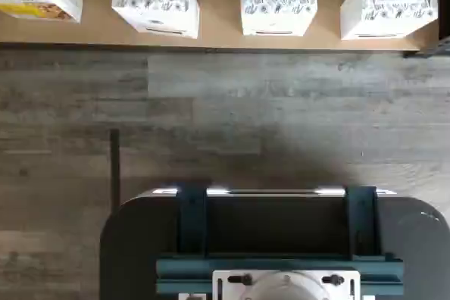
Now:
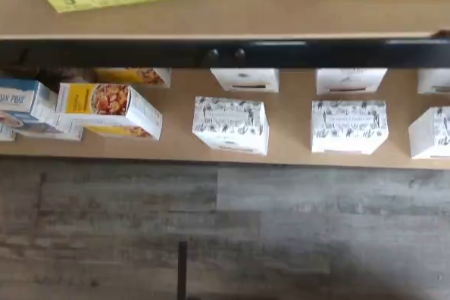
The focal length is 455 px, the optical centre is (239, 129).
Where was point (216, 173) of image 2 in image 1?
[146, 59]
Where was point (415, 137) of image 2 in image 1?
[345, 16]
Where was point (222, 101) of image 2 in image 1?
out of view
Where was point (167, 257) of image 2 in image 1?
[99, 144]
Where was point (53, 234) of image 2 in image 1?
out of view
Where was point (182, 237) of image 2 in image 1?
[113, 125]
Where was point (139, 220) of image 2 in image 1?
[66, 109]
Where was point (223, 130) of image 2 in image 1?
[146, 6]
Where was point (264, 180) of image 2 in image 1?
[196, 66]
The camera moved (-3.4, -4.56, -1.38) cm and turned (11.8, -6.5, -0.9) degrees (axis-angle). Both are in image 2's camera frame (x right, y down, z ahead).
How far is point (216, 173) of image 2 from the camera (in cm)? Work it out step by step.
Same point in image 1: (146, 59)
Lens distortion: small
Corrected for the turn = (146, 59) rotated by (-11.8, 6.5, 0.9) degrees = (200, 153)
Parallax in y = 153 − 173 = -20 px
Pixels from centre = 153 − 129 = 24 px
Depth = (focal length × move down − pixels from centre × move ahead) ÷ parallax = (455 × (-4.56) − 24 × (-1.38)) ÷ (-20) = (-2074.8 − (-33.12)) ÷ (-20) = -2041.68 ÷ (-20) = 102.1 cm
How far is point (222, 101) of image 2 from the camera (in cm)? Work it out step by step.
Same point in image 1: out of view, so can't triangulate
Depth ≈ 79.6 cm
